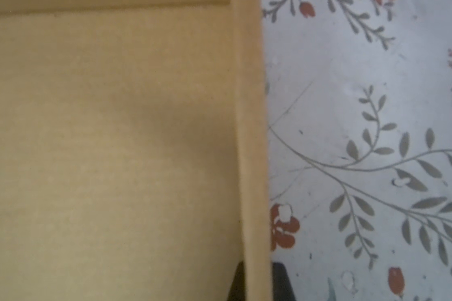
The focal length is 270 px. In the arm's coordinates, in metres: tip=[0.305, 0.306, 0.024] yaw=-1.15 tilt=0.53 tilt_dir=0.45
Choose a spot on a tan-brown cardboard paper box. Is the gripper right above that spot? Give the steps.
Tan-brown cardboard paper box: at (71, 176)
Going straight down, the gripper lands at: (264, 274)
Offset right in the picture ≈ -0.068 m
Offset up in the picture ≈ 0.032 m
Picture right, in the arm's axes = (cos(yaw), sin(yaw)) = (cos(-1.15), sin(-1.15)) = (0.408, -0.913)
Picture up, in the arm's axes = (-sin(yaw), cos(yaw)) = (0.913, 0.408)
Move = offset right × picture right + offset up × picture up = -0.068 × (0.408, -0.913) + 0.032 × (0.913, 0.408) = (0.001, 0.075) m
Goal = tip + move = (0.305, 0.306) + (0.001, 0.075) = (0.306, 0.381) m
Distance to move = √(0.001² + 0.075²) = 0.075 m
Lined up (within 0.02 m)? 0.075 ≥ 0.02, so no
